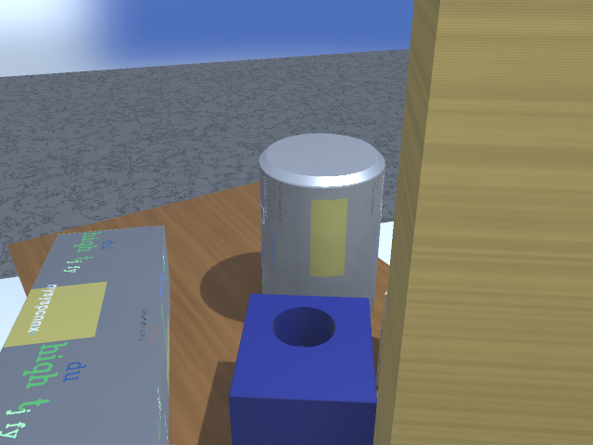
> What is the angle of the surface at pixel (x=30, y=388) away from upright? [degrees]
approx. 82°
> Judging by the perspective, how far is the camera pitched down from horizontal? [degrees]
approx. 29°
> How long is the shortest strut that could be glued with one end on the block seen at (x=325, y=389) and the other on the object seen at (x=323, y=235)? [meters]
approx. 0.026 m
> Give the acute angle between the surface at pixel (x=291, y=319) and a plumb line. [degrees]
approx. 0°
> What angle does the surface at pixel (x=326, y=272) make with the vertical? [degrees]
approx. 0°
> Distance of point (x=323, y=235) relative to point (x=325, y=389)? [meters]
approx. 0.099 m
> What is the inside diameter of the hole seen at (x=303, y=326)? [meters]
approx. 0.032 m
